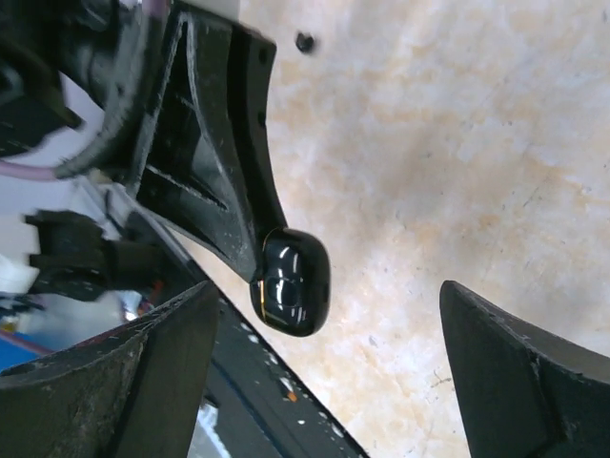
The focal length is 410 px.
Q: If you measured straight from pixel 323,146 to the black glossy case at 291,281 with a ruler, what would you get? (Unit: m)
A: ~0.227 m
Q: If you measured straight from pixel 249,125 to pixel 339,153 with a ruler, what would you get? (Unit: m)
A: ~0.176 m
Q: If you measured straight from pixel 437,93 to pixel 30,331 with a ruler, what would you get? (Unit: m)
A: ~0.848 m
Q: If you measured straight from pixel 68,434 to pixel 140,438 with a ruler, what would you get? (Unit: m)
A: ~0.026 m
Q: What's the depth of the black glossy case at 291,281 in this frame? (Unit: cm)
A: ~19.5 cm
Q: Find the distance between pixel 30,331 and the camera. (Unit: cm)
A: ~81.3 cm
